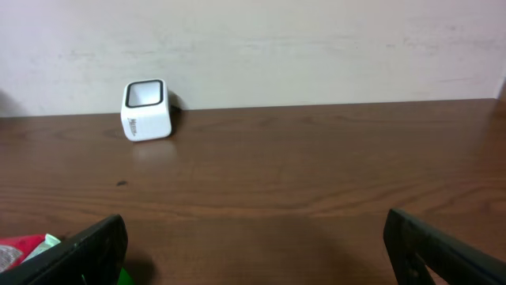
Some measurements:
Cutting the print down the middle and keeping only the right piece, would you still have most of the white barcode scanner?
No
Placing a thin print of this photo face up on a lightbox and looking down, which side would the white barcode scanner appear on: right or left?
Left
